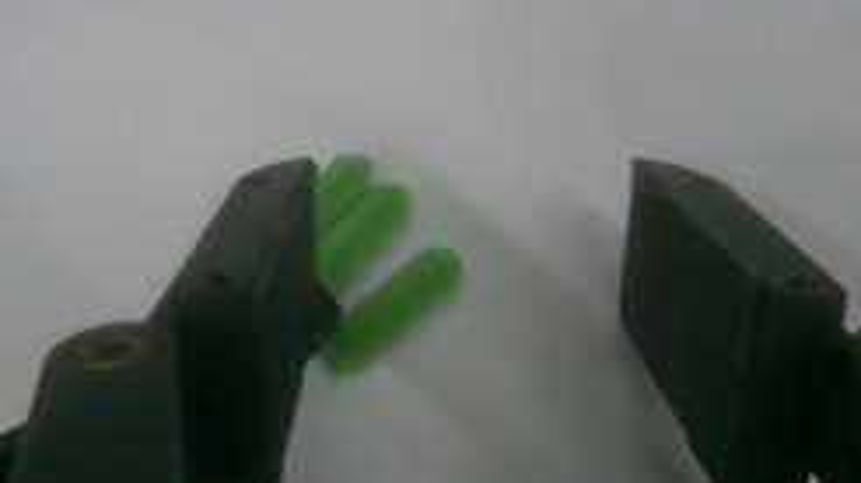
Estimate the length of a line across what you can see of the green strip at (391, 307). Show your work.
Actual span ≈ 2.6 cm
Edge pixels: (325, 363), (456, 254)
Apparent span = √((456 − 325)² + (363 − 254)²) = 170 px
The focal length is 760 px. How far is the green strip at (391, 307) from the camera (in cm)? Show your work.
Distance from the camera = focal length × actual span / apparent span = 760 × 2.6 / 170 = 11.6 cm
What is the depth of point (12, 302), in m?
0.125
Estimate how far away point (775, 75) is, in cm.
12.1
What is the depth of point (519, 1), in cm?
13.1
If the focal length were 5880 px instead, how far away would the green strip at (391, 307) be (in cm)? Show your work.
Distance from the camera = focal length × actual span / apparent span = 5880 × 2.6 / 170 = 89.9 cm
